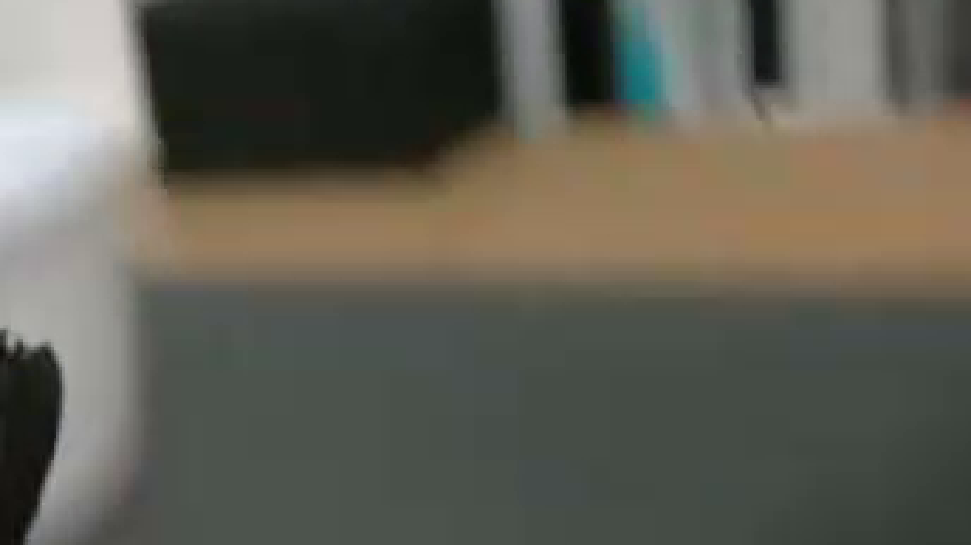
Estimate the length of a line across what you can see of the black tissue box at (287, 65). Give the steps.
Real size ≈ 21.7 cm
Edge pixels: (149, 78), (497, 46)
Size in pixels = sqrt((497 - 149)^2 + (78 - 46)^2) = 349 px
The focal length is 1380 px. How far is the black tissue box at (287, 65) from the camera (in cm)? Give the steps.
Distance = focal length * real size / size in pixels = 1380 * 21.7 / 349 = 85.8 cm
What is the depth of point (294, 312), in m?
0.645
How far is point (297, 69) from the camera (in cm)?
81.5
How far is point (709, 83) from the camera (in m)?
1.464
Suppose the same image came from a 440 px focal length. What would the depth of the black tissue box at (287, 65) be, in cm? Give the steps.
Distance = focal length * real size / size in pixels = 440 * 21.7 / 349 = 27.4 cm
